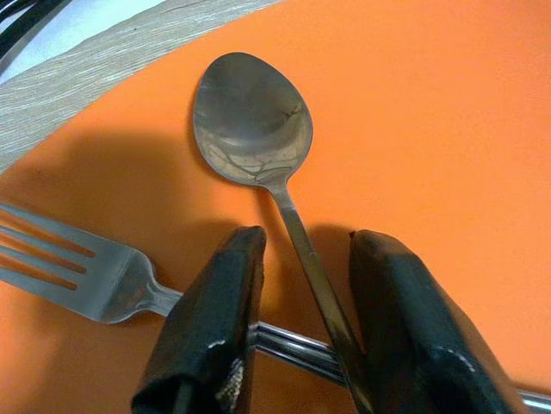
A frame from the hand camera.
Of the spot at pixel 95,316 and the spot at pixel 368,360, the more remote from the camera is the spot at pixel 95,316.
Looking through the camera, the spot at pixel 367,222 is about 4.3in away.
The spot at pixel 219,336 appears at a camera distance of 2.3in.
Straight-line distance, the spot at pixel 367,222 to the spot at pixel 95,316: 3.4in.
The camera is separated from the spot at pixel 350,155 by 4.6in.
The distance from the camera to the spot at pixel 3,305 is 4.5in.
